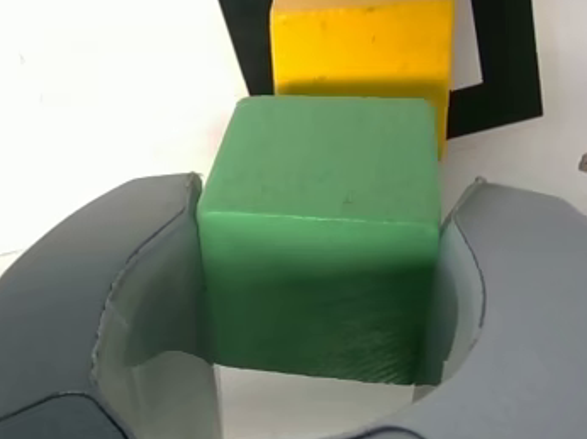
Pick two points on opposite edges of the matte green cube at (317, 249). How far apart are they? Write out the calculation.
True size ≈ 5.2 cm
Endpoints: (314, 373), (322, 97)
Size in pixels = sqrt((322 - 314)^2 + (373 - 97)^2) = 276 px
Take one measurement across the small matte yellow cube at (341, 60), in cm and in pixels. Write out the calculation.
True size ≈ 3.9 cm
Endpoints: (273, 60), (450, 60)
Size in pixels = 450 - 273 = 177 px
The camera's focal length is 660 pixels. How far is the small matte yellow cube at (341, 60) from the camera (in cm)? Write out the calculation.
Distance from the camera = focal length * true size / size in pixels = 660 * 3.9 / 177 = 14.5 cm
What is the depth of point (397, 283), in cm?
10.3
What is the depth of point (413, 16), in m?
0.14
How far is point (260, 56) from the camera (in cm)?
23.6
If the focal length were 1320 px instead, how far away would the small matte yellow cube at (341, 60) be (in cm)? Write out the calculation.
Distance from the camera = focal length * true size / size in pixels = 1320 * 3.9 / 177 = 29.1 cm
